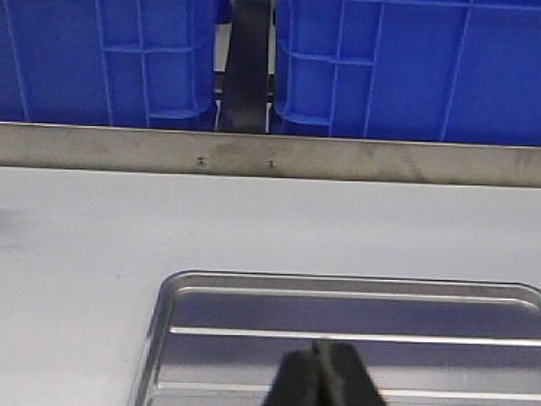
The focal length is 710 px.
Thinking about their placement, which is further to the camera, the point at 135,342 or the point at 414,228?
the point at 414,228

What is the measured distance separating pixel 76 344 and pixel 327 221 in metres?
0.205

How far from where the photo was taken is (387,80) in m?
0.551

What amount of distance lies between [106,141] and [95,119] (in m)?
0.020

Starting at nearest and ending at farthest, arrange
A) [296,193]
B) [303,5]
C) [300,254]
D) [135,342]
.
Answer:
[135,342]
[300,254]
[303,5]
[296,193]

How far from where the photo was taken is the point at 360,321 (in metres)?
0.416

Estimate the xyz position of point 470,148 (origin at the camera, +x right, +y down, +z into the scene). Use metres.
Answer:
(0.162, -0.044, 0.573)

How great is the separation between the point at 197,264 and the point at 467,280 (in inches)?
6.97

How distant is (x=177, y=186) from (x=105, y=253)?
10.4 centimetres

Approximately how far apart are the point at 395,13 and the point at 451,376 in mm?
269

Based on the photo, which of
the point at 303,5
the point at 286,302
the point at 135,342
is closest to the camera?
the point at 135,342

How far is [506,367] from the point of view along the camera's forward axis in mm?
384

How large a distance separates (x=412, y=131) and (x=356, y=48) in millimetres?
89

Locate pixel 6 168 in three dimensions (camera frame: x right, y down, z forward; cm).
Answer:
(-20.7, -2.7, 57.8)

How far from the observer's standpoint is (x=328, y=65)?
54.5cm

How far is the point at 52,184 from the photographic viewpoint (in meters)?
0.558

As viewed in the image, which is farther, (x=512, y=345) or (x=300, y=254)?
(x=300, y=254)

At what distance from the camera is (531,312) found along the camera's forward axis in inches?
16.81

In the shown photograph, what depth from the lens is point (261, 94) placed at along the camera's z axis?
2.061 feet

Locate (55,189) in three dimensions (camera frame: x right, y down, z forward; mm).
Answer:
(-162, -10, 551)

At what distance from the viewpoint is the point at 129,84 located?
1.831 feet

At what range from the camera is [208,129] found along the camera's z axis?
0.588m

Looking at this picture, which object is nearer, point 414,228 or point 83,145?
point 414,228
